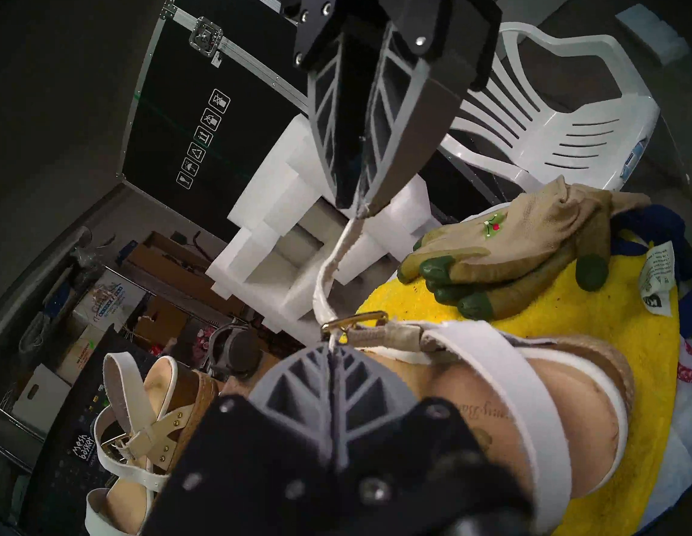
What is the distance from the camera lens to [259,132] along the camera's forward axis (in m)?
1.050

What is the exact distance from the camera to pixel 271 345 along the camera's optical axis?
5.921 ft

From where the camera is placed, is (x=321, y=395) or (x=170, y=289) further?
(x=170, y=289)

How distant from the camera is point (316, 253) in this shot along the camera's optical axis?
122.4cm

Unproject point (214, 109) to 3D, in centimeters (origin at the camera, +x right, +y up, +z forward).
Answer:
(-47.8, 58.7, 100.3)

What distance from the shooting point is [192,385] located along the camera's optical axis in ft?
0.901

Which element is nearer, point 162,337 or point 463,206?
point 463,206

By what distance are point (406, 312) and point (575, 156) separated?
876 millimetres

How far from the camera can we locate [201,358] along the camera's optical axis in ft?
6.528

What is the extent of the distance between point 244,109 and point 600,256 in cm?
113.3

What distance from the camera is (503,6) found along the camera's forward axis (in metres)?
2.123

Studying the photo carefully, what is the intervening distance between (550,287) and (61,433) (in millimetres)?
737

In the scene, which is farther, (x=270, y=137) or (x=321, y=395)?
(x=270, y=137)

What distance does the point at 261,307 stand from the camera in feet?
3.753

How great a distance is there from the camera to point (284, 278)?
1215 mm

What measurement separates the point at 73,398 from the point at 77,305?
5.506ft

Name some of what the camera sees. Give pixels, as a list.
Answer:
- metal buckle (355, 321)

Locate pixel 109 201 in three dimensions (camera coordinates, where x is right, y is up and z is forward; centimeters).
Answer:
(-227.8, 64.5, 249.5)
